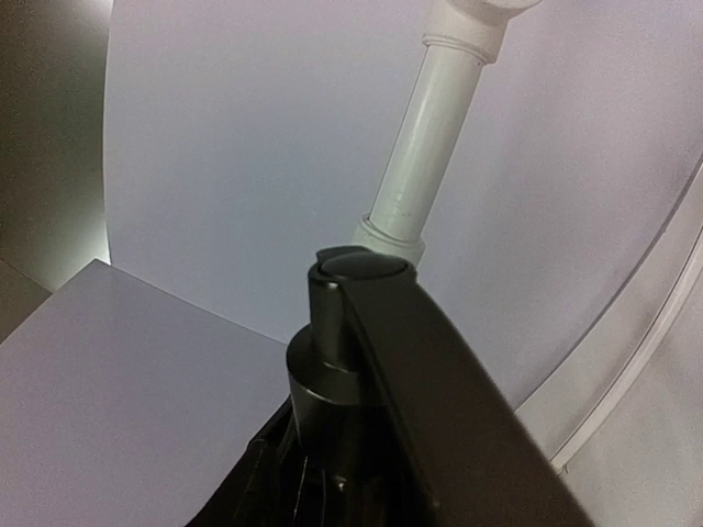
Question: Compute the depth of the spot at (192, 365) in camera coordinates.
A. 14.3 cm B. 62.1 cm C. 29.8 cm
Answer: B

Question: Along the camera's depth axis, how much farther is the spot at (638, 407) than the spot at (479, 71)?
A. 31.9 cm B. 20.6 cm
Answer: B

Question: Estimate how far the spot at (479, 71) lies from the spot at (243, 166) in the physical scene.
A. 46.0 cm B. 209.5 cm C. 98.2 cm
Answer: A

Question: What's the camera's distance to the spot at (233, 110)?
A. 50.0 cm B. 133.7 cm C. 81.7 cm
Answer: A

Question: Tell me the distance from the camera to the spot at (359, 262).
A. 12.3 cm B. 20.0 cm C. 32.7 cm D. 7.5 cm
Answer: D

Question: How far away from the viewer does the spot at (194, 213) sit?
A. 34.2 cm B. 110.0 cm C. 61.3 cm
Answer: C

